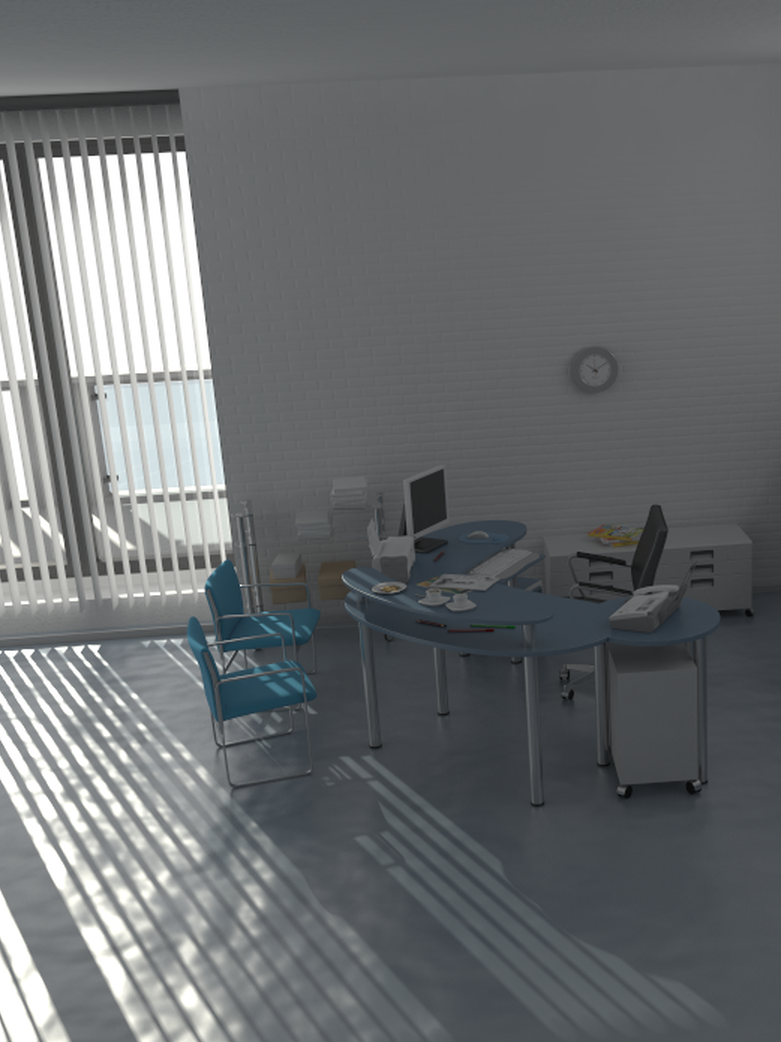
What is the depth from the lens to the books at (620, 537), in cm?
815.0
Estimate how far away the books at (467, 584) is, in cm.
658.9
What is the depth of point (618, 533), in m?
8.140
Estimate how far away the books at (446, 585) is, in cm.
657.5
